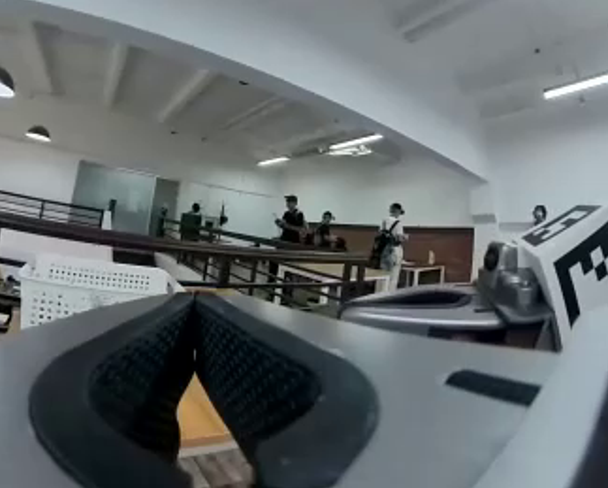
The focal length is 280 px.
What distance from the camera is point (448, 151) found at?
3467 mm

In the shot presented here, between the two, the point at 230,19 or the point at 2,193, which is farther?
the point at 2,193

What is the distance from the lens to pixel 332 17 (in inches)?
83.52

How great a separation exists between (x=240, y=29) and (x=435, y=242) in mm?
5021

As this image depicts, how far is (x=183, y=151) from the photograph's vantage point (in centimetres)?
600.7

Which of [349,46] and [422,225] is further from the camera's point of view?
[422,225]

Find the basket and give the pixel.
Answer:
(87,285)

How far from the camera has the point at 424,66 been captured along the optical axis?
10.566 feet

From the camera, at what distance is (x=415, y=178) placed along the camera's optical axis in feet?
18.610

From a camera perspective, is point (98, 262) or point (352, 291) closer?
point (98, 262)

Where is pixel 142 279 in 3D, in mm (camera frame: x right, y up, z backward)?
(-423, -120, -707)

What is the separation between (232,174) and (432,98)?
4595 millimetres

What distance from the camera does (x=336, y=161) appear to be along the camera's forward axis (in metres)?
6.506

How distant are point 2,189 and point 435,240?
890.4 centimetres

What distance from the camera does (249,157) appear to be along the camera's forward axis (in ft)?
21.650

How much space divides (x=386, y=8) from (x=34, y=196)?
7369mm

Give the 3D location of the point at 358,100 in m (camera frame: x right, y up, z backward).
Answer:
(0.520, 1.147, -2.285)

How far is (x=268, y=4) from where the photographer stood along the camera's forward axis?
164.2 cm
